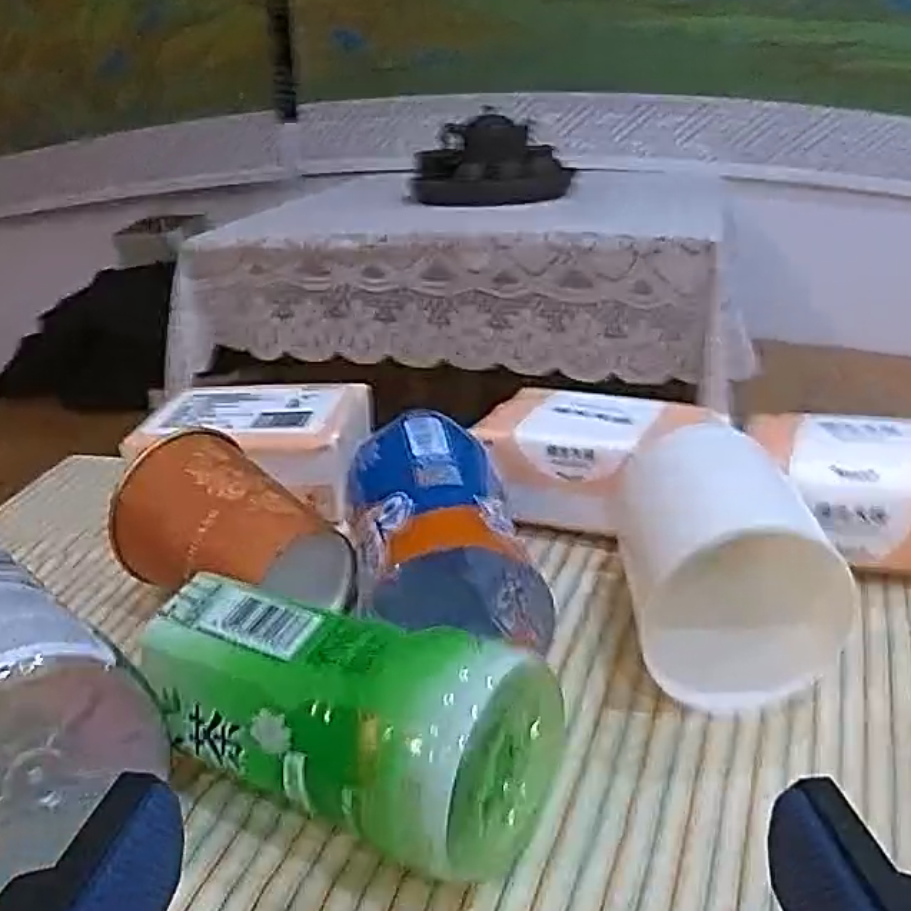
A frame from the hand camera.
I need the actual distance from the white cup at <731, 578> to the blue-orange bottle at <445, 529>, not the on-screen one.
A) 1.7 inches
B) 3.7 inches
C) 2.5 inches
B) 3.7 inches
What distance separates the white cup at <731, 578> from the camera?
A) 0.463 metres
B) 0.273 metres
B) 0.273 metres
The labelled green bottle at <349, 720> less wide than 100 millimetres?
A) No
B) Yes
B) Yes
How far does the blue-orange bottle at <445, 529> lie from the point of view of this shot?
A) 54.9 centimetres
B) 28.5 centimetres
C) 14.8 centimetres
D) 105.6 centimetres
B) 28.5 centimetres
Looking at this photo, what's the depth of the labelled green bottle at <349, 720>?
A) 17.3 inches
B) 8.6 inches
B) 8.6 inches
